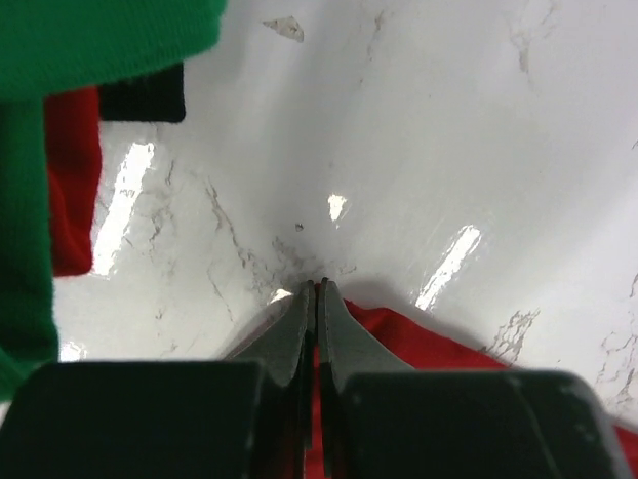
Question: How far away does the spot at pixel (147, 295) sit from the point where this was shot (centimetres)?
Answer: 14.5 centimetres

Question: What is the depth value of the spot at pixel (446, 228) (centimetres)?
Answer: 15.0 centimetres

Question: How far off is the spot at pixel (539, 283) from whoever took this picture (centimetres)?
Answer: 16.8 centimetres

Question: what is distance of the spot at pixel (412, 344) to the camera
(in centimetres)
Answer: 16.4 centimetres

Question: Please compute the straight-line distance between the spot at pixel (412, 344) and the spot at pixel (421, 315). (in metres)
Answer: 0.012 metres

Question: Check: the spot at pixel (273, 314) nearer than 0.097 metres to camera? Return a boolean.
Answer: false

